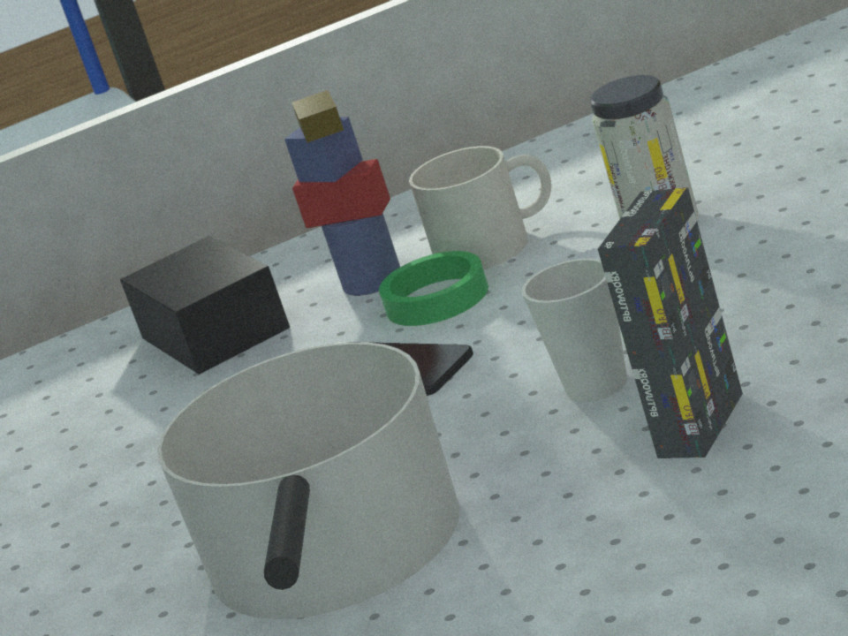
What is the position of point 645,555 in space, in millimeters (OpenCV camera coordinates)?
(152, 163, 1574)

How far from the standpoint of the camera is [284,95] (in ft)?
7.641

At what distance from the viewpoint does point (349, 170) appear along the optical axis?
2.077 metres

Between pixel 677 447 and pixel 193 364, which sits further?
pixel 193 364

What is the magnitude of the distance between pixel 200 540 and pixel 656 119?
588 mm

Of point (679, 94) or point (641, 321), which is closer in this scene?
point (641, 321)

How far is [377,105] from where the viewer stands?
2.366 meters

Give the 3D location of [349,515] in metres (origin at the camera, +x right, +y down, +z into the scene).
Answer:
(-0.052, 0.138, 1.600)

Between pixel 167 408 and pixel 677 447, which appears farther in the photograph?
pixel 167 408

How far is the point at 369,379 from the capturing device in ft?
5.736

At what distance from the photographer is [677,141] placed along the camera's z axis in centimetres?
200.1

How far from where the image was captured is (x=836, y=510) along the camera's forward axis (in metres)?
1.555

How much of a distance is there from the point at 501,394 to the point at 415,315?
0.186 metres

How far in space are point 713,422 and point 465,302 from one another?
0.385 metres

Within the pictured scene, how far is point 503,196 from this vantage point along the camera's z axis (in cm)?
207.4

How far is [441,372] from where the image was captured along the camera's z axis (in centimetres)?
190.1

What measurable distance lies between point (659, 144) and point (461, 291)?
0.702 ft
